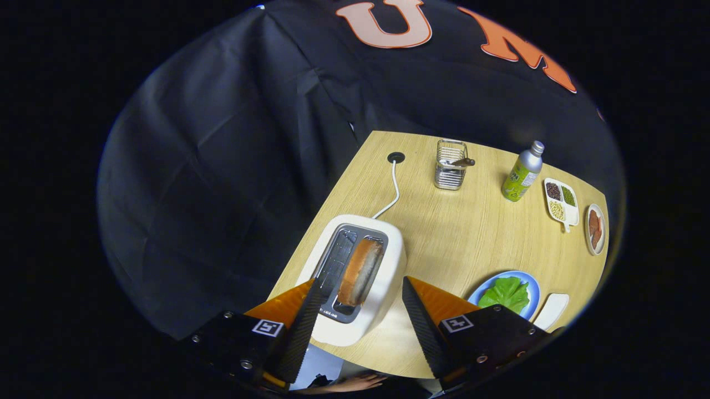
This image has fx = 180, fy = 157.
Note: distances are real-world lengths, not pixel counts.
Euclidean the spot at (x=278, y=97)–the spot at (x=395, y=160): 22.4in
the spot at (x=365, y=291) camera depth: 7.7in
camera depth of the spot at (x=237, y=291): 23.6in
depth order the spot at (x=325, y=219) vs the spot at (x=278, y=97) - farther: The spot at (x=278, y=97)
